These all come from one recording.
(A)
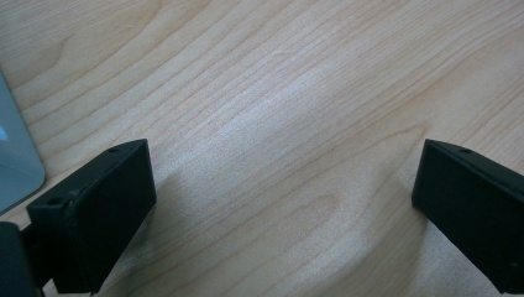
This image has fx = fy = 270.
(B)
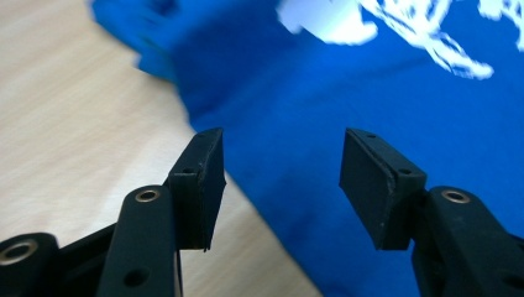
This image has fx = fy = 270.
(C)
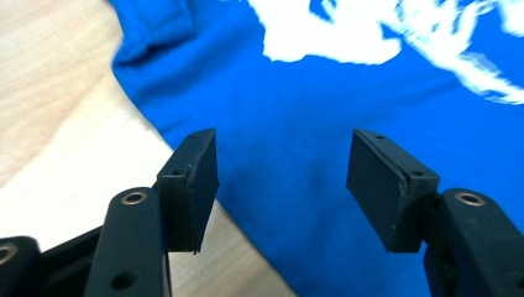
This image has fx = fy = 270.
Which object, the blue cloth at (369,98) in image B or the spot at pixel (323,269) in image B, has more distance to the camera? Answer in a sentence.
The blue cloth at (369,98) in image B is deeper.
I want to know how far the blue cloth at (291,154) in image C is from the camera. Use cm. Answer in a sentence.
It's about 12.2 cm away.
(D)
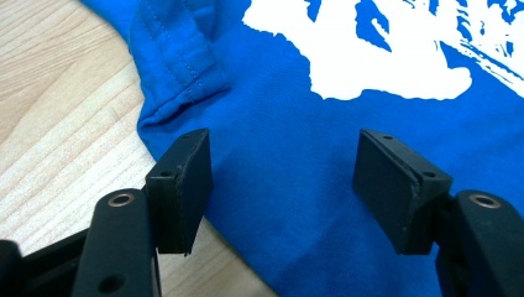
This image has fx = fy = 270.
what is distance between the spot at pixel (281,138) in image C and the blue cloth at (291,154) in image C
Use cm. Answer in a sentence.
It comes to 0.9 cm.
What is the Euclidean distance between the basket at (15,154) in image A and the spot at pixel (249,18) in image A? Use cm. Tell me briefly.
Around 10.7 cm.
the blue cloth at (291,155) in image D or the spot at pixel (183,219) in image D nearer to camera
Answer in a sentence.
It's the spot at pixel (183,219) in image D.
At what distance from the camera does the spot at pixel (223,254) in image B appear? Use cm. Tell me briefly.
About 12.2 cm.
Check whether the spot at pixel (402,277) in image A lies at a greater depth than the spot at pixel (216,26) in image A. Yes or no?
No.
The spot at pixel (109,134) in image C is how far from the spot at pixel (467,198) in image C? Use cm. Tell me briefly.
roughly 13.9 cm
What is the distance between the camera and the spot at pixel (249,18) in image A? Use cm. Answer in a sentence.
The spot at pixel (249,18) in image A sits about 13.0 cm away.
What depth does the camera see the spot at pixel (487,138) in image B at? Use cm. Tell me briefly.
Looks like 13.6 cm.
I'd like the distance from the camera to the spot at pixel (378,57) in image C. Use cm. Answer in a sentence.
I'd estimate 14.3 cm.
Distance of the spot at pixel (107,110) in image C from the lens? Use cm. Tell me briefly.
13.3 cm.
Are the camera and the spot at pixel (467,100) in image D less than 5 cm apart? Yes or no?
No.
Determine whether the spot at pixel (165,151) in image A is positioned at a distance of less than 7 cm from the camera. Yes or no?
No.
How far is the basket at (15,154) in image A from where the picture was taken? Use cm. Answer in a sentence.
The basket at (15,154) in image A sits about 8.3 cm away.
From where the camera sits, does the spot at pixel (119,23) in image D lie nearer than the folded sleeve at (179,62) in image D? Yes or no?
No.
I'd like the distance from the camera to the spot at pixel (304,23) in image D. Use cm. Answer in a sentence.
It's about 13.0 cm away.
